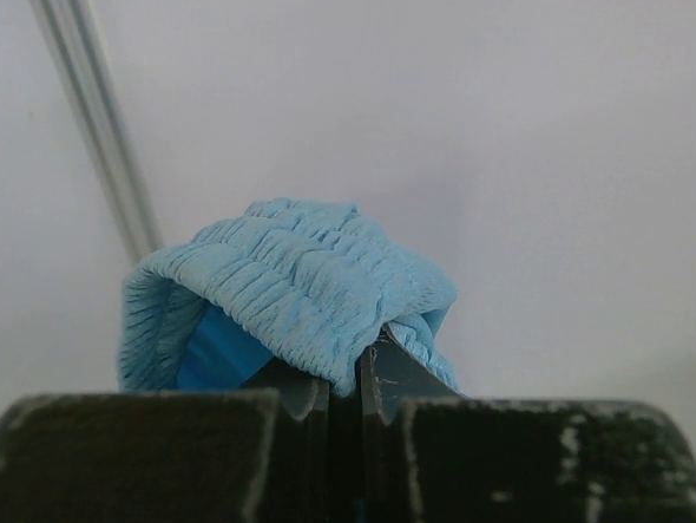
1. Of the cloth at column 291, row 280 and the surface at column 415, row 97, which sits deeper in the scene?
The surface at column 415, row 97.
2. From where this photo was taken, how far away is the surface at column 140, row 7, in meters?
Approx. 0.395 meters.
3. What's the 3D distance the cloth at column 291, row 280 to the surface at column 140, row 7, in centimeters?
Approx. 40.5 centimeters.
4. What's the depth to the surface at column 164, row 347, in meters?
Approx. 0.136 meters.
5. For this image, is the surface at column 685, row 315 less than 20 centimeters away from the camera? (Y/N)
N.
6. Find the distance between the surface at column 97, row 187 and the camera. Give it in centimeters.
Approx. 49.8 centimeters.
